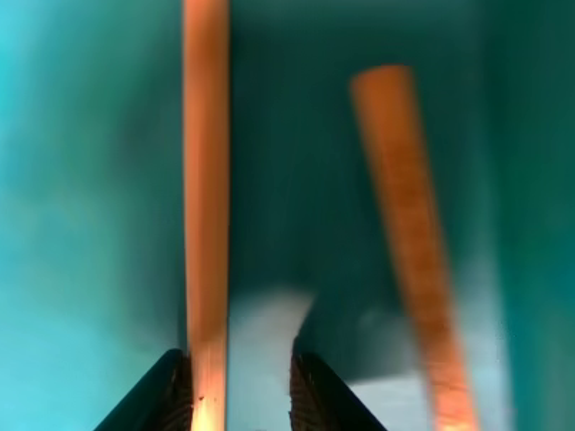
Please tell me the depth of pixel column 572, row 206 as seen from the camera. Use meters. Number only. 0.071
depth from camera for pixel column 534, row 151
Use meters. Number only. 0.072
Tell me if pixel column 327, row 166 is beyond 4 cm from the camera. yes
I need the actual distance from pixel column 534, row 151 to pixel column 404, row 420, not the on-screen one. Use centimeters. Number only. 6.1
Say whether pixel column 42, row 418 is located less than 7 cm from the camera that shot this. no
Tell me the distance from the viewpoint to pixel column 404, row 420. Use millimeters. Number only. 100
